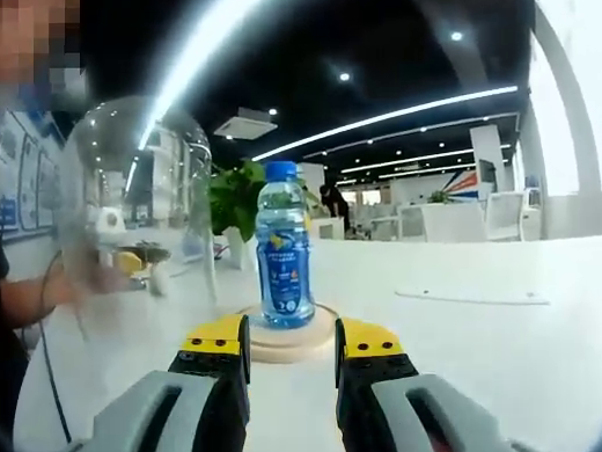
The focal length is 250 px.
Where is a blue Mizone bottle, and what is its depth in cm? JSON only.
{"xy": [284, 247], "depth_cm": 27.5}
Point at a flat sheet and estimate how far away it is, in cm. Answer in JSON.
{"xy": [474, 296], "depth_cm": 31.0}
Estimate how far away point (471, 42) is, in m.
2.02
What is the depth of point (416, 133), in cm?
467.4
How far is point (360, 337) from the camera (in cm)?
8.2
